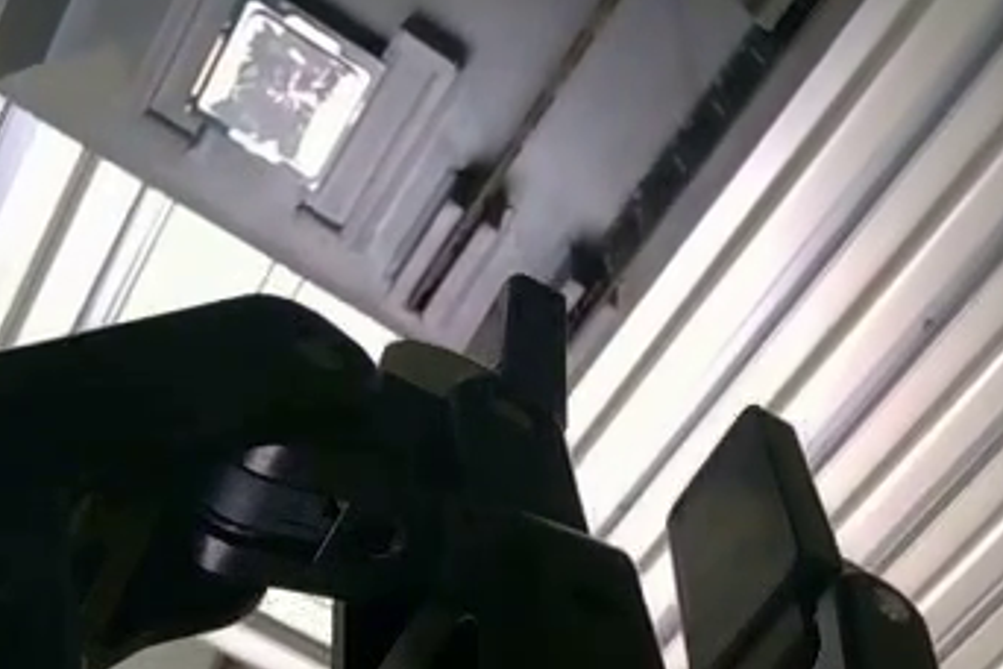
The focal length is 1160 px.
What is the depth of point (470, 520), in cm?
9.8
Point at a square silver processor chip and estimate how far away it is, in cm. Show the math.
Position in the image: (285, 86)
Edges: (220, 49), (349, 125)
Size in pixels = √((349 - 220)² + (125 - 49)²) = 150 px
Actual size ≈ 3.4 cm
Distance from the camera = focal length · actual size / size in pixels = 1160 · 3.4 / 150 = 26.3 cm
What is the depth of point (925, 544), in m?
0.36
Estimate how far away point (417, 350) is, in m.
0.13
